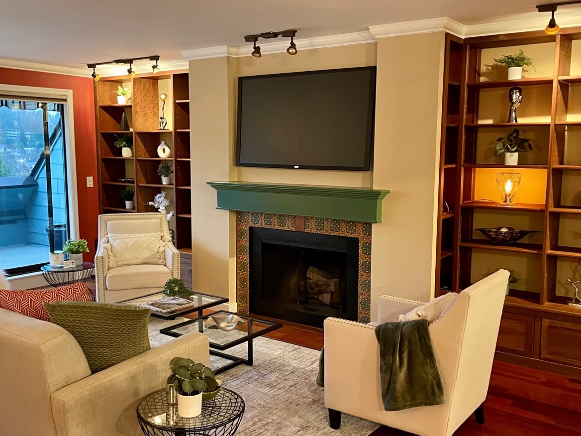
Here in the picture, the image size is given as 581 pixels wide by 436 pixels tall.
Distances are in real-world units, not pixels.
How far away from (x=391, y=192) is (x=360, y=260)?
25.9 inches

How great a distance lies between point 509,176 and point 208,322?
2720 mm

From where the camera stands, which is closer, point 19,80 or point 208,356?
point 208,356

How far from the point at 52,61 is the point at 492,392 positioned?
214 inches

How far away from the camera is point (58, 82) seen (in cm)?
674

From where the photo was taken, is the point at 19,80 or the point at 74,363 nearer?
the point at 74,363

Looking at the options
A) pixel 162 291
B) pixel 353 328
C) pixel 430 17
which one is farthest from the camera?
pixel 162 291

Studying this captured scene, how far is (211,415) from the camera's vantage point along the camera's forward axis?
2.49m

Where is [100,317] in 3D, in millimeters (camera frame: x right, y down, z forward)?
(-892, 468, 2684)

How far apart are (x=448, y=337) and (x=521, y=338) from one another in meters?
1.85

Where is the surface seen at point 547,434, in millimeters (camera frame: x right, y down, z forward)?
(1504, 1269, 3372)

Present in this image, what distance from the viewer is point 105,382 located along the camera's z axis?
2607 millimetres

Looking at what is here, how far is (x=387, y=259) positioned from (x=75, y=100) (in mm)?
4373

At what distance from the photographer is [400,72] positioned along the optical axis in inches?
179

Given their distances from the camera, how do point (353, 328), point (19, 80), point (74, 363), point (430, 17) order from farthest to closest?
point (19, 80), point (430, 17), point (353, 328), point (74, 363)

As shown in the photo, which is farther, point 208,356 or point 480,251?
point 480,251

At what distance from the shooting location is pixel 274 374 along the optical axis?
4188 mm

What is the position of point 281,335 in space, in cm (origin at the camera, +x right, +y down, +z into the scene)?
(-8, 105, 513)

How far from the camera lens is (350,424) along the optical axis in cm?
344

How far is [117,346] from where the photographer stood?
2.77 meters

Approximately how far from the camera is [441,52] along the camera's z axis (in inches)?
171

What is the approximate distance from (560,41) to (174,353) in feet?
11.5

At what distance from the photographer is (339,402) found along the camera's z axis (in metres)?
3.27
